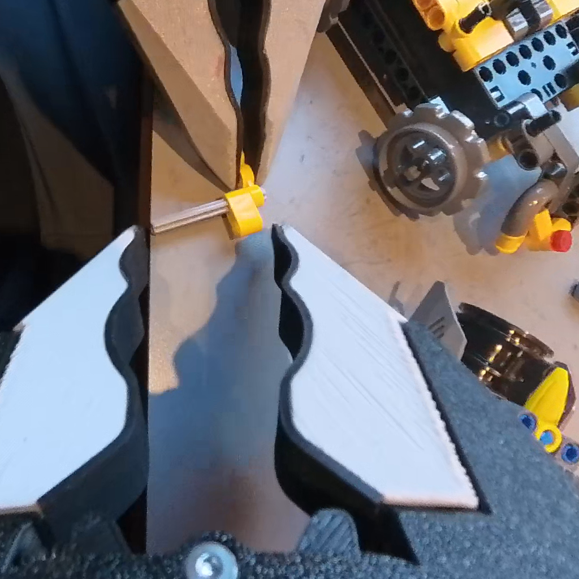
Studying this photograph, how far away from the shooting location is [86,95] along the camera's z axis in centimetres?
23.0

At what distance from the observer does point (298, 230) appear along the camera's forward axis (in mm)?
166

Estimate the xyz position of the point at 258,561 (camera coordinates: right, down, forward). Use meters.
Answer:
(-0.004, 0.031, 0.053)

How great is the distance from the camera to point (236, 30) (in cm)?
15.3

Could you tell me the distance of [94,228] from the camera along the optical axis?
22.2 cm

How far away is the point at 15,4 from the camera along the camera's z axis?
0.715 feet

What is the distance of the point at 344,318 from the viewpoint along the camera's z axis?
0.100 m

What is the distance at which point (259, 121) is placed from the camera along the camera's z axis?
0.136 m

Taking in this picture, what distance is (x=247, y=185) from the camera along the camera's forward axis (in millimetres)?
150

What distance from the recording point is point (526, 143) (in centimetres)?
16.6
